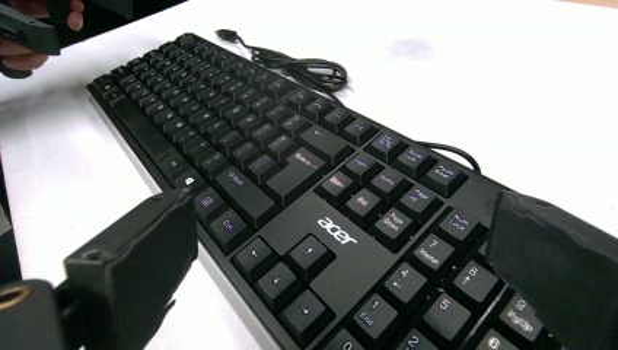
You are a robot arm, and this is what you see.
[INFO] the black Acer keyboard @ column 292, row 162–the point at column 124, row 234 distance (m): 0.130
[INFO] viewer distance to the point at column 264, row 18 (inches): 16.2
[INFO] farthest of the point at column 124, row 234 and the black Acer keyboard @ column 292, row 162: black Acer keyboard @ column 292, row 162
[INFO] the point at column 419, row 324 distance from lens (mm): 123
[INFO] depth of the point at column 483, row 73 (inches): 10.0
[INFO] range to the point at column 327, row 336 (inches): 4.9
